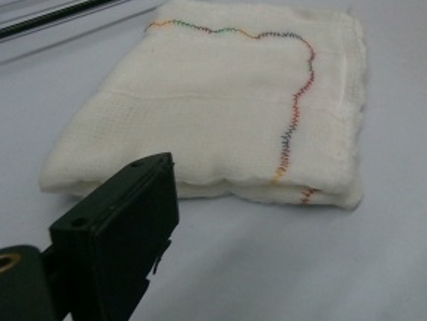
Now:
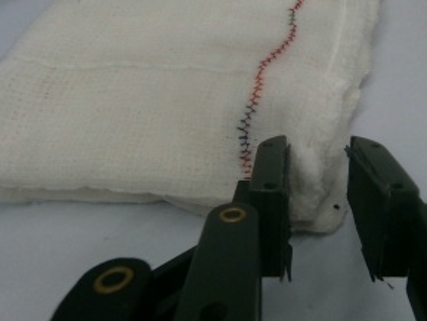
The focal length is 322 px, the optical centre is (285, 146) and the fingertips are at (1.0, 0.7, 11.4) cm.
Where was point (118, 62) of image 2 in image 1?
[188, 94]
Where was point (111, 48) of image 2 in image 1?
[178, 84]
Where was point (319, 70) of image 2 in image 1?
[335, 100]
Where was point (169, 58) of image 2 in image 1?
[225, 92]
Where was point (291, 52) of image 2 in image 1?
[314, 89]
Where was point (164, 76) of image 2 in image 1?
[224, 103]
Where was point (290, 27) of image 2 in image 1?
[310, 72]
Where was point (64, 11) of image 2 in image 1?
[141, 57]
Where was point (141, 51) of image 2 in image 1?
[202, 87]
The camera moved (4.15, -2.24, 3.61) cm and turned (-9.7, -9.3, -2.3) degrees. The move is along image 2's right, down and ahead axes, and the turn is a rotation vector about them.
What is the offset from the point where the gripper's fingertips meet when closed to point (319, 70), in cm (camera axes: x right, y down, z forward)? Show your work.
Same point in image 1: (335, 100)
Lens distortion: small
Without the rotation = (335, 100) rotated by (9.7, 9.3, 2.3) degrees = (397, 43)
Shift in x = 397 - 319 = 78 px
Pixels from centre = 397 - 285 = 112 px
Depth = (focal length * move right - pixels from centre * move ahead) / shift = (322 * 4.15 - 112 * 3.61) / 78 = (1336.3 - 404.32) / 78 = 931.98 / 78 = 11.9 cm
Right of the camera = (x - centre x) * depth / focal length = (319 - 285) * 11.9 / 322 = 1.3 cm
Down from the camera = (y - centre y) * depth / focal length = (70 - 146) * 11.9 / 322 = -2.8 cm
From the fingertips = (right, down, depth) - fingertips = (1.3, -2.8, 11.9) - (1.0, 0.7, 11.4) = (0.3, -3.5, 0.5) cm
If I closed now, would that point be between the fingertips? no
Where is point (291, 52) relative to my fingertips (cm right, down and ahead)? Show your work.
Same point in image 1: (314, 89)
Lens distortion: small
Without the rotation = (314, 89) rotated by (9.7, 9.3, 2.3) degrees = (374, 30)
Shift in x = 374 - 291 = 83 px
Pixels from centre = 374 - 285 = 89 px
Depth = (focal length * move right - pixels from centre * move ahead) / shift = (322 * 4.15 - 89 * 3.61) / 83 = (1336.3 - 321.29) / 83 = 1015.01 / 83 = 12.2 cm
Right of the camera = (x - centre x) * depth / focal length = (291 - 285) * 12.2 / 322 = 0.2 cm
Down from the camera = (y - centre y) * depth / focal length = (52 - 146) * 12.2 / 322 = -3.6 cm
From the fingertips = (right, down, depth) - fingertips = (0.2, -3.6, 12.2) - (1.0, 0.7, 11.4) = (-0.8, -4.3, 0.8) cm
If I closed now, would that point be between the fingertips? no
